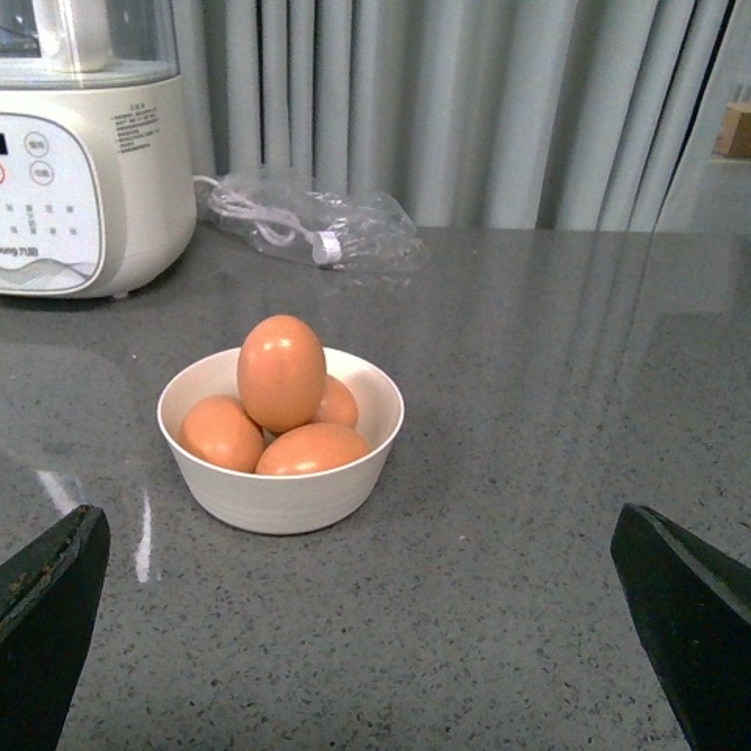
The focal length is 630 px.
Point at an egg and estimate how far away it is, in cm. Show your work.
Position in the image: (282, 359)
Endpoints: (280, 315), (280, 432)
Span in the image = 432 − 315 = 117 px
Physical span ≈ 5.6 cm
Distance from the camera = focal length × physical span / span in the image = 630 × 5.6 / 117 = 30.2 cm
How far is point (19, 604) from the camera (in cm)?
7.4
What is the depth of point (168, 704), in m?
0.218
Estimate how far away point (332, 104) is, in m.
0.648
